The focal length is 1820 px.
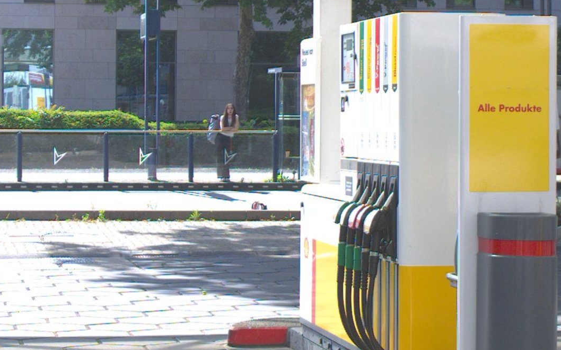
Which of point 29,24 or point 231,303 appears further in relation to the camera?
point 29,24

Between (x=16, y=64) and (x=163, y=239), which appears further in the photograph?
(x=16, y=64)

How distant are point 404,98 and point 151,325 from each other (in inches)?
182

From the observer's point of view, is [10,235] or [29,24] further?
[29,24]

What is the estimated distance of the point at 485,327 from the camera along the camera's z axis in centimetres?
778

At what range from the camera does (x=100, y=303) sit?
14499 millimetres

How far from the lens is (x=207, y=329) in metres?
12.8

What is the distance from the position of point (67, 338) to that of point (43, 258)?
7587 mm

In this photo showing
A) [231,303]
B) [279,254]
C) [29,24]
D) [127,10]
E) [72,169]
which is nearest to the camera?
[231,303]

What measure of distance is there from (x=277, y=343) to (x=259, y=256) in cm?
832

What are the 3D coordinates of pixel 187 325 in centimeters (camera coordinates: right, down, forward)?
(-66, 106, 1291)

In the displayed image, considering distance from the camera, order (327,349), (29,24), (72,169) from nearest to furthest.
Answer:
1. (327,349)
2. (72,169)
3. (29,24)

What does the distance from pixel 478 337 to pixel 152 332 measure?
16.4 ft

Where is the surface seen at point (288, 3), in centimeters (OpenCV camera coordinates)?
(27, -568, 6056)

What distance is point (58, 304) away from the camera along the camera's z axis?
14.3m

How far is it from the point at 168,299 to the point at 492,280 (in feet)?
24.6

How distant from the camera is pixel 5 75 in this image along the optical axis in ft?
240

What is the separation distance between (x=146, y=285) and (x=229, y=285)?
75 cm

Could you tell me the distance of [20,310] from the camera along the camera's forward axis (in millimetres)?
13818

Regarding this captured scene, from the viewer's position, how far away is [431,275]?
28.1ft

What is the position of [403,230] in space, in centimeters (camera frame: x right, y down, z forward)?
(58, 26, 862)

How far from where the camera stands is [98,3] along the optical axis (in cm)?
7363

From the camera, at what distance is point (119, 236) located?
21732 mm
